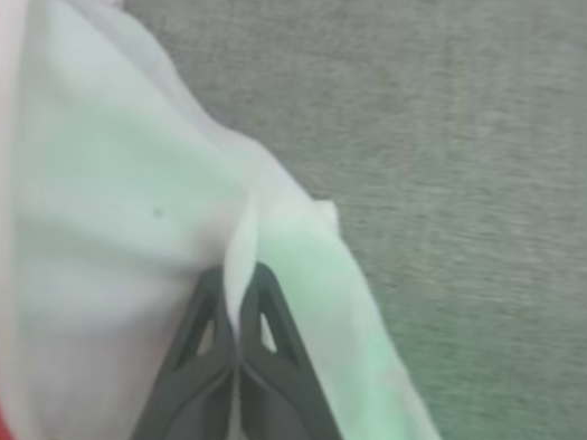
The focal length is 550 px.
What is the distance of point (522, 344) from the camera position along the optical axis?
0.404 feet

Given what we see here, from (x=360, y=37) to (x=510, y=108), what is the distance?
3.7cm

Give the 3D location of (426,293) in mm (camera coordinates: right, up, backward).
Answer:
(27, -15, -121)

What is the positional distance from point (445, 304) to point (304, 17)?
0.069 metres

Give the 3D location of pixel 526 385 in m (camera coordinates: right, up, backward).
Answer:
(0.047, -0.034, -0.122)

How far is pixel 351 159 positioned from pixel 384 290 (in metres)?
0.028

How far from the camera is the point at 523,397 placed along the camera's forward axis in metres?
0.122

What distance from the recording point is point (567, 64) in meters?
0.132

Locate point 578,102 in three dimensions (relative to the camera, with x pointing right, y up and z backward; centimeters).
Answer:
(6.3, 2.7, -13.1)

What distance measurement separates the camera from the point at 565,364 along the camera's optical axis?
12.4cm

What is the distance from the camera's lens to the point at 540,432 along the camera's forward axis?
12.2cm

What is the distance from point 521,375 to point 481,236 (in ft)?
0.097

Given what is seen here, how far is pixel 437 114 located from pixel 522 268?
37 mm

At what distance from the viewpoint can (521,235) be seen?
0.125 metres

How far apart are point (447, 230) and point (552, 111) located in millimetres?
37

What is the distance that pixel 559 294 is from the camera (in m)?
0.125

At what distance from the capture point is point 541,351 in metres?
0.124

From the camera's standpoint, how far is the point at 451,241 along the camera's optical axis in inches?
4.82
